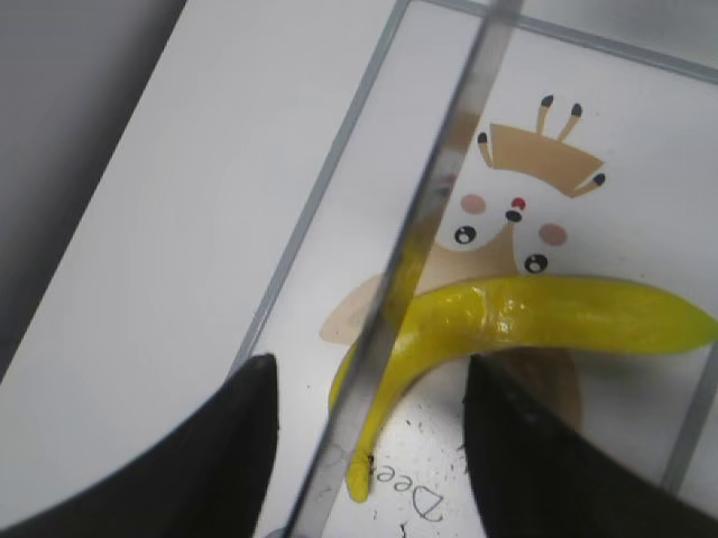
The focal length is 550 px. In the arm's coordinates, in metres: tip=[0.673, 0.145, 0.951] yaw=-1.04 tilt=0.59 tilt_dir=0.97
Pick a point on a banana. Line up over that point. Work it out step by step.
Banana: at (495, 314)
Spot straight below the gripper: (458, 371)
Offset right in the image ≈ 0.020 m
Offset up in the image ≈ 0.028 m
Image right, in the arm's axes = (cos(yaw), sin(yaw)) = (cos(-1.04), sin(-1.04)) = (0.506, -0.862)
Image up, in the arm's axes = (-sin(yaw), cos(yaw)) = (0.862, 0.506)
Move = offset right × image right + offset up × image up = 0.020 × (0.506, -0.862) + 0.028 × (0.862, 0.506) = (0.034, -0.003) m
Goal = tip + move = (0.673, 0.145) + (0.034, -0.003) = (0.707, 0.142) m
Distance to move = √(0.034² + (-0.003)²) = 0.034 m
Lined up to begin with (within 0.02 m)? 0.034 ≥ 0.02, so no
